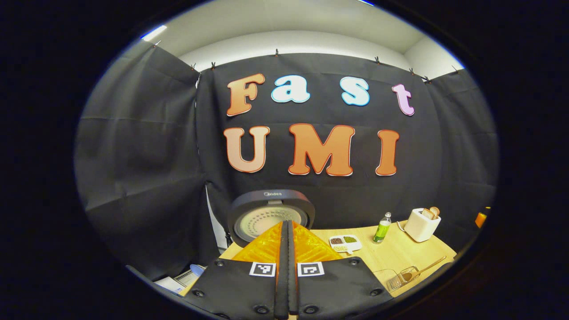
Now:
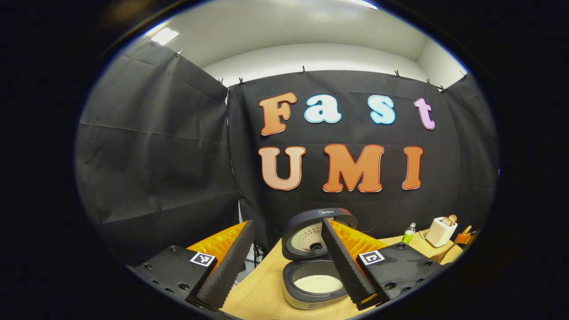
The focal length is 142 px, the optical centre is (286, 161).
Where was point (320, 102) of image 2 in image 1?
[288, 82]
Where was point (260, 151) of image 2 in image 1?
[225, 132]
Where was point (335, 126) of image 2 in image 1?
[303, 105]
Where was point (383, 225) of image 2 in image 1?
[355, 212]
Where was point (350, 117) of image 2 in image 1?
[319, 97]
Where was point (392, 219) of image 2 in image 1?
[364, 206]
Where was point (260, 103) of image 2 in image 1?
[228, 84]
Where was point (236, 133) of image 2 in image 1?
[203, 115]
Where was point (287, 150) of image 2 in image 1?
[251, 130]
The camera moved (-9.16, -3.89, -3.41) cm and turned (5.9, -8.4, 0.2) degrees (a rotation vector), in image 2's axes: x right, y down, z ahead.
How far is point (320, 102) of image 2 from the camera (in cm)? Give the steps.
Same point in image 1: (288, 82)
Lens distortion: too large to triangulate
Estimated depth ≈ 81.6 cm
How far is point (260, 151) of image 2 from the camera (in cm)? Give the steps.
Same point in image 1: (225, 132)
Lens distortion: too large to triangulate
Estimated depth ≈ 96.4 cm
